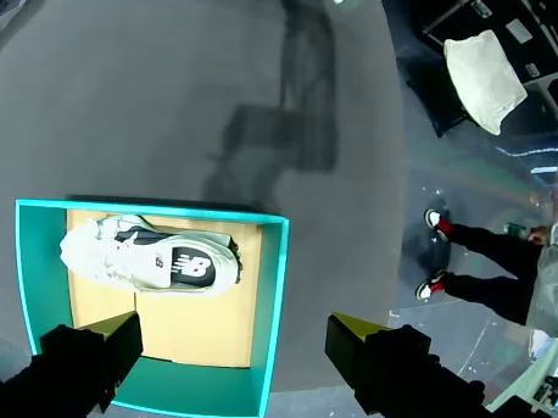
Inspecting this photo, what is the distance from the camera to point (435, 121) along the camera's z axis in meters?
1.354

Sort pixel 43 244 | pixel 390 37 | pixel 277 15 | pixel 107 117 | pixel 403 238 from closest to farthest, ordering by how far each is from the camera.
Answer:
pixel 43 244
pixel 107 117
pixel 277 15
pixel 390 37
pixel 403 238

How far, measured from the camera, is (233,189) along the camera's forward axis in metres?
0.412

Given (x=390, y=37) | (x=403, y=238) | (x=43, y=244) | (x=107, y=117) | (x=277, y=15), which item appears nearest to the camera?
(x=43, y=244)

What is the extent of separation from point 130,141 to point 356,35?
51.3cm

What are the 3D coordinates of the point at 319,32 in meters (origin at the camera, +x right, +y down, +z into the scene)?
(0.097, -0.369, 0.444)

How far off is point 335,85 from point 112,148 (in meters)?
0.423

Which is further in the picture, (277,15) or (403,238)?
(403,238)

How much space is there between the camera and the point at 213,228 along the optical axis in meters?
0.401

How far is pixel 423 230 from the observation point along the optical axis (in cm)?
132.1

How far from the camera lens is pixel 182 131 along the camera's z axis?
1.294ft

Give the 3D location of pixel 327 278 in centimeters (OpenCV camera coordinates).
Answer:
(8.8, 12.3, 44.6)

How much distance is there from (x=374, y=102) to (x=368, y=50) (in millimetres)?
134

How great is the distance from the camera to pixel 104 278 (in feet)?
0.941

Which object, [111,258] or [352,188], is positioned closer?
[111,258]

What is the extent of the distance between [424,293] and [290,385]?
123.0 centimetres

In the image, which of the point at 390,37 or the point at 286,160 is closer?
the point at 286,160

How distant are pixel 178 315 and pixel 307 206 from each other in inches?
11.38

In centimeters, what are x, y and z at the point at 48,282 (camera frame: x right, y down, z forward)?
(-37.0, 11.5, 28.0)

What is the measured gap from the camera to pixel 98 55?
354 millimetres

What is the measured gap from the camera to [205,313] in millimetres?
398

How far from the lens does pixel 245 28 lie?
41.3 centimetres

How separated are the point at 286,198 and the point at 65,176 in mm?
408
